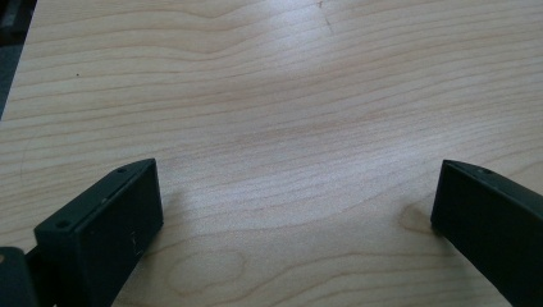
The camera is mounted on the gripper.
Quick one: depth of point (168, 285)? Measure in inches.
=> 4.6 in
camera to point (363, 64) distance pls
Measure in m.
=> 0.172 m
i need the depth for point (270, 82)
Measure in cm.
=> 16.6 cm
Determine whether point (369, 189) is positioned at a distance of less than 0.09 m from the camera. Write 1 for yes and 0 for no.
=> 0
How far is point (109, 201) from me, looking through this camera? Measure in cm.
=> 6.9 cm
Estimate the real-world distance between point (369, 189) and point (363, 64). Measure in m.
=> 0.082 m
